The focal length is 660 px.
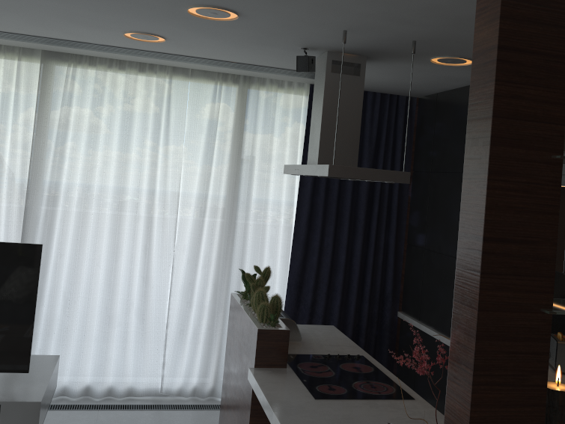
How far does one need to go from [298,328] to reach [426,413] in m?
1.27

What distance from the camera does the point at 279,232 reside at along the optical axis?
5.40 m

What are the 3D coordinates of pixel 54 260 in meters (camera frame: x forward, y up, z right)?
(5.05, -0.35, -1.69)

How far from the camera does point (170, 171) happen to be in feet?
17.0

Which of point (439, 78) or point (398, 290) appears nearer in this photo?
point (439, 78)

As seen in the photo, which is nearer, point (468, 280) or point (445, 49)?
point (468, 280)

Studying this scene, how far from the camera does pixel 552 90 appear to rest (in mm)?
1372

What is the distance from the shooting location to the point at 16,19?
12.5ft

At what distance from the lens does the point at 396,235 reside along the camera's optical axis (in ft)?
18.2

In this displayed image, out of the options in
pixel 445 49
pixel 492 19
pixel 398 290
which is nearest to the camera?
pixel 492 19

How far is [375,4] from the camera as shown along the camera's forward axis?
9.09 ft

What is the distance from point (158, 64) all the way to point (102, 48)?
632 mm

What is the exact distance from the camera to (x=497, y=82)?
134cm

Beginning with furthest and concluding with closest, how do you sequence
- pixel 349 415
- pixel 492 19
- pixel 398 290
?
pixel 398 290
pixel 349 415
pixel 492 19

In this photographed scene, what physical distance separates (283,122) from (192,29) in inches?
70.6

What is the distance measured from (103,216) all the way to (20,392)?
1675mm

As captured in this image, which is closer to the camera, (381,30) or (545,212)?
(545,212)

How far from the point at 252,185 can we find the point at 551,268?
405 centimetres

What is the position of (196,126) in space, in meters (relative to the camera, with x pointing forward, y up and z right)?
(5.18, 0.68, -0.67)

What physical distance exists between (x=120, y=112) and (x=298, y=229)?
5.47ft

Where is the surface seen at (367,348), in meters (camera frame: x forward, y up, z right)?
(5.59, -1.12, 0.71)

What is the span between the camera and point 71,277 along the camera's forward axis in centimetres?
504

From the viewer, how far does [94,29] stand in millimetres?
3895
